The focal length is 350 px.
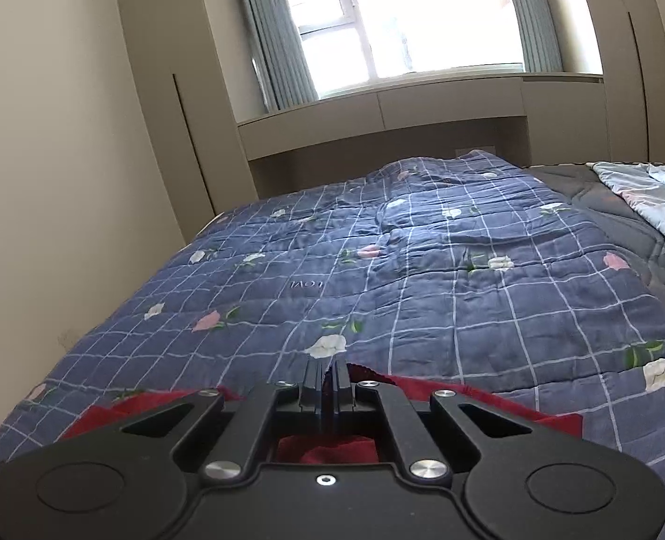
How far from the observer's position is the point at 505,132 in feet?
4.737

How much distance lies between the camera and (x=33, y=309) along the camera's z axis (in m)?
0.963

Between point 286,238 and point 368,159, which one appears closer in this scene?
point 286,238

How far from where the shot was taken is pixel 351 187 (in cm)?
108.7

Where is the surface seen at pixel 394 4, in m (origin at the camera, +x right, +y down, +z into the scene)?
(0.381, -1.622, 1.666)

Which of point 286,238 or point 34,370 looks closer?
point 286,238

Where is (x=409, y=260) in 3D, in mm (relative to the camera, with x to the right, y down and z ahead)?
(117, -15, 526)

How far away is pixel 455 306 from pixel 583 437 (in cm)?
22.3

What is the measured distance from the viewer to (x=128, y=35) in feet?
4.594

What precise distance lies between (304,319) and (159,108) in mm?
1707

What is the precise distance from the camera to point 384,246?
2.049 ft

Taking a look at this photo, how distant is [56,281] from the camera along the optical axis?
1086mm

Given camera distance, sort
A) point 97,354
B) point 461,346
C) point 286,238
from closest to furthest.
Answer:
1. point 461,346
2. point 97,354
3. point 286,238

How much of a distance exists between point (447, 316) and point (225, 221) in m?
0.871

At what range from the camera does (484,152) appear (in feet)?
3.275

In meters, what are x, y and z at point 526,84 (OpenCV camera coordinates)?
(0.870, -0.844, 1.241)

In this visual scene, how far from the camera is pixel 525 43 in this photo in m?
1.458

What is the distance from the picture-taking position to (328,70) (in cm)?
192.4

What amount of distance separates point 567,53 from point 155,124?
7.703 feet

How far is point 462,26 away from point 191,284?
205.2 cm

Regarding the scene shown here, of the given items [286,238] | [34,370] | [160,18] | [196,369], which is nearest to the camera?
[196,369]

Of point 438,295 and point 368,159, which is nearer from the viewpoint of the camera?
point 438,295

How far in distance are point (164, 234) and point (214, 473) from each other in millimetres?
1932
